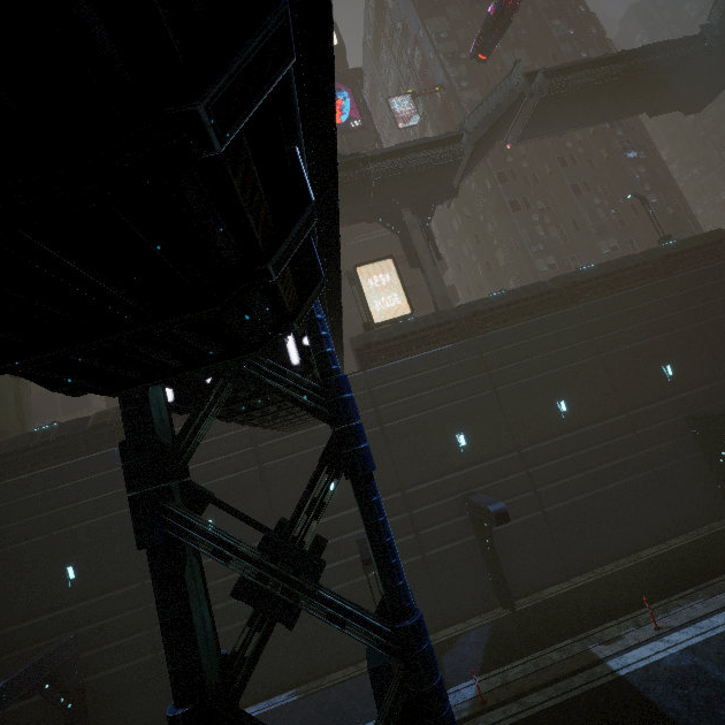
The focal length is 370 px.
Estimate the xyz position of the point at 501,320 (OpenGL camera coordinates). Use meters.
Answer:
(7.49, 2.27, -19.80)

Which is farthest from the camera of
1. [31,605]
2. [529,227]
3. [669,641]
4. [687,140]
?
[687,140]

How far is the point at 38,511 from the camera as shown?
646 inches

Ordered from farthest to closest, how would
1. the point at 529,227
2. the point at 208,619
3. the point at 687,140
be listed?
the point at 687,140 > the point at 529,227 > the point at 208,619

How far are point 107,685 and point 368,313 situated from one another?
19934 mm

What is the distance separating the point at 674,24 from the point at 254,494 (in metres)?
88.6

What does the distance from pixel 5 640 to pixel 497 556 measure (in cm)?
2098

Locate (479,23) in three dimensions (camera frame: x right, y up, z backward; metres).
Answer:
(11.82, 34.23, -36.92)

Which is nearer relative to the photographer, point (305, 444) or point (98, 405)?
point (305, 444)

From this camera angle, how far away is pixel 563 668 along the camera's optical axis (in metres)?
11.8

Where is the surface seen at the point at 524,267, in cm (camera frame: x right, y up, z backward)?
(1398, 821, -3169)

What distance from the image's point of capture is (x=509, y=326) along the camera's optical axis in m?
19.6

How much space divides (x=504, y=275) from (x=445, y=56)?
2166 centimetres

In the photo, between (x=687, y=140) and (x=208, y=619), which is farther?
(x=687, y=140)

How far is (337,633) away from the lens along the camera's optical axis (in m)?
16.0

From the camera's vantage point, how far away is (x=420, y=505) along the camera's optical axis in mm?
17143

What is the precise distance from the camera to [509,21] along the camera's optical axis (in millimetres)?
24765

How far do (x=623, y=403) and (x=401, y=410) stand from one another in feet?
37.5

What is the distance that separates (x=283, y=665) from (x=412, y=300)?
2461 centimetres

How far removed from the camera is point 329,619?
14.0 feet

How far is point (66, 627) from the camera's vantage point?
15.5 m

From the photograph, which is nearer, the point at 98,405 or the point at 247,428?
the point at 247,428

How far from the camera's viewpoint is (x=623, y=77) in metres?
24.8
